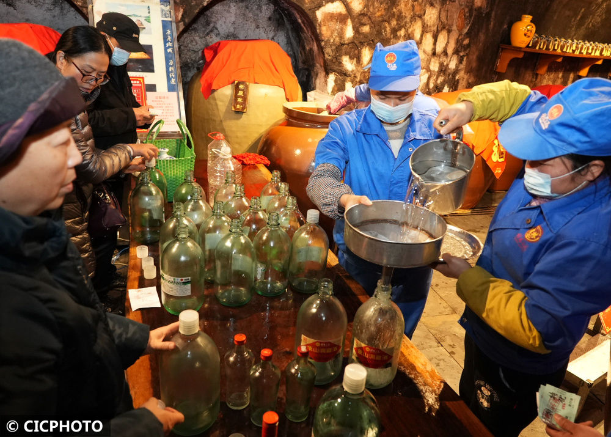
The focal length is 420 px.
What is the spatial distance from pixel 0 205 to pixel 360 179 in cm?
160

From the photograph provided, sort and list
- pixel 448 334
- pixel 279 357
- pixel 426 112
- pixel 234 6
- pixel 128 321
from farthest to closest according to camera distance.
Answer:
pixel 234 6, pixel 448 334, pixel 426 112, pixel 279 357, pixel 128 321

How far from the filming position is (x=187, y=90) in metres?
4.99

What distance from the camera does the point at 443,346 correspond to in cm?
324

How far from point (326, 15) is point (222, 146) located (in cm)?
275

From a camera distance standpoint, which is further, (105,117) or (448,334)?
(448,334)

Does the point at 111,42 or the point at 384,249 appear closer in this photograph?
the point at 384,249

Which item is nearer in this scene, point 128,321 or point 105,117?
point 128,321

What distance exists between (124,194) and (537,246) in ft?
14.3

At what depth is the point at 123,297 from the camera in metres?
3.26

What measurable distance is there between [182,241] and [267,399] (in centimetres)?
64

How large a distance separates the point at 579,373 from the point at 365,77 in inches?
153

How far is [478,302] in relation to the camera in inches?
53.3

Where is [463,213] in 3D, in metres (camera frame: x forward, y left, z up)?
(5.55, -2.10, 0.07)

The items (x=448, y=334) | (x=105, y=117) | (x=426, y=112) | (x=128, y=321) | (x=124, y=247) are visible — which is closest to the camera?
(x=128, y=321)

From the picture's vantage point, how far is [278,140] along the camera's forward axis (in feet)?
11.5

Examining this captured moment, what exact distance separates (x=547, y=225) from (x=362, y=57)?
4.11 meters

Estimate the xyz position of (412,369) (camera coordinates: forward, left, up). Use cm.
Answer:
(139, -36, -50)

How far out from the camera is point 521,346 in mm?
1401

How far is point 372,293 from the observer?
2152 mm

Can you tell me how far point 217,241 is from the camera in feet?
5.87

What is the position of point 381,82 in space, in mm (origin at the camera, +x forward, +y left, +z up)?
(1967, -359, 642)

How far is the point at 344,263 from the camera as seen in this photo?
2.21m
